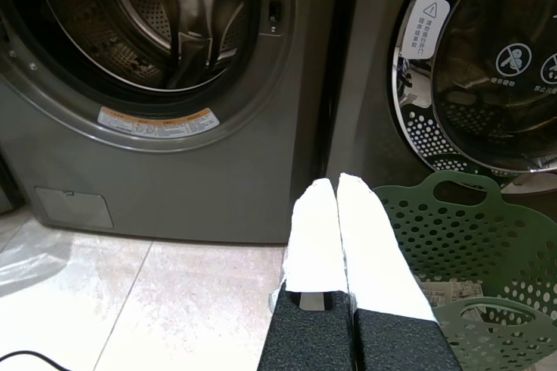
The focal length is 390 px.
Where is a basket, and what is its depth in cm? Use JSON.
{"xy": [492, 269], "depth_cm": 87.8}
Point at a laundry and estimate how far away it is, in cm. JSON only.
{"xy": [444, 293], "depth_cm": 88.6}
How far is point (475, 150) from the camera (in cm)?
75.1
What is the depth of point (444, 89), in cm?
67.4
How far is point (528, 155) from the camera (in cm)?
75.9
